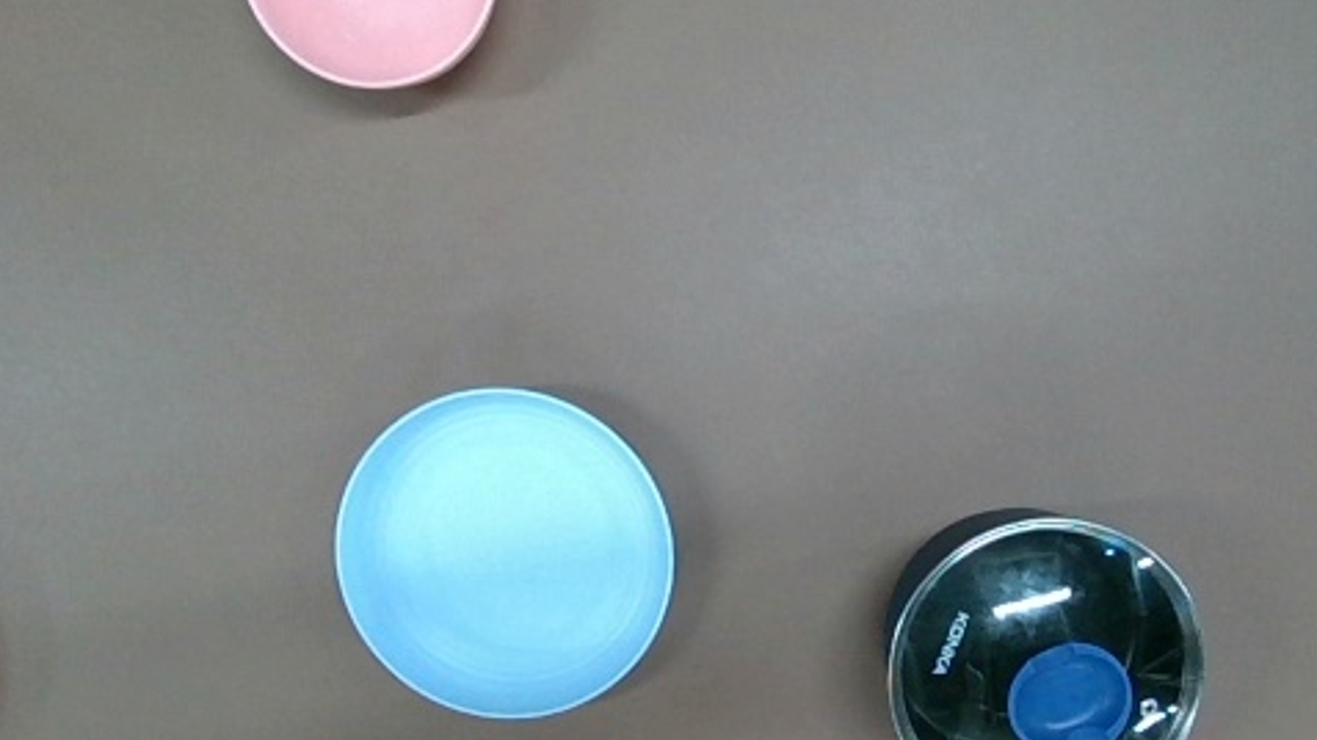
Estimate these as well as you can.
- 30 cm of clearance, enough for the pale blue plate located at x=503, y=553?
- yes
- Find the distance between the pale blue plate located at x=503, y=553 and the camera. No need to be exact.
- 65 cm
